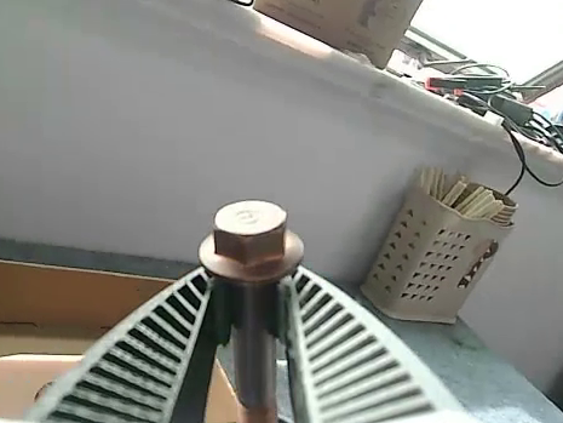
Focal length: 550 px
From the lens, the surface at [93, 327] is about 41.9 cm away.
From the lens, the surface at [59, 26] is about 41.0 cm away.
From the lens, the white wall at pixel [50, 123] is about 44.8 cm away.
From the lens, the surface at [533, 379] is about 109.2 cm away.
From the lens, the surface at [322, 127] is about 58.2 cm away.
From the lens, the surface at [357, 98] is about 58.1 cm away.
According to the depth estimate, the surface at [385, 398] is 8.3 cm from the camera.
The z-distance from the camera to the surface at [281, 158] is 57.8 cm.
